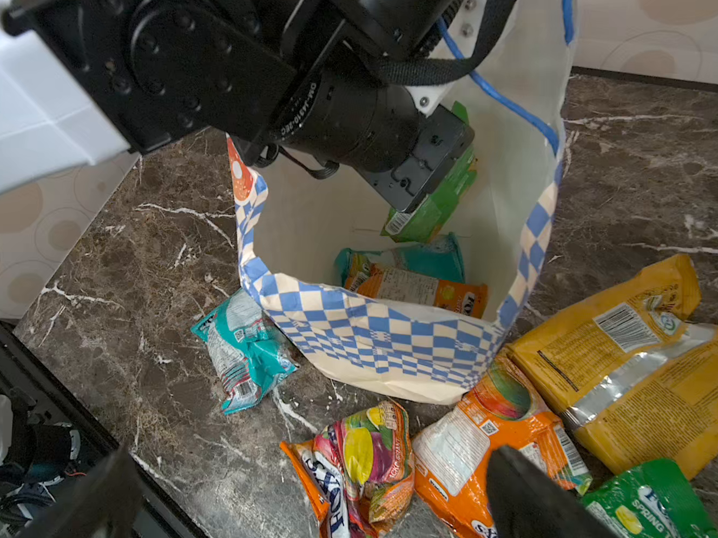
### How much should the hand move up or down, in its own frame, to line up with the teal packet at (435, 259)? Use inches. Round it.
Down: 4 in

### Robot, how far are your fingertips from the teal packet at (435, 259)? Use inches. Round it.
15 in

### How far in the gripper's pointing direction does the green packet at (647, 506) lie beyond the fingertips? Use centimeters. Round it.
11 cm

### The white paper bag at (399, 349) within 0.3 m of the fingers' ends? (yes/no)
Yes

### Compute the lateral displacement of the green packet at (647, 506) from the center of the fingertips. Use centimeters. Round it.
Right: 25 cm

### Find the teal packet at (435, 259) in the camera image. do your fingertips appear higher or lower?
Lower

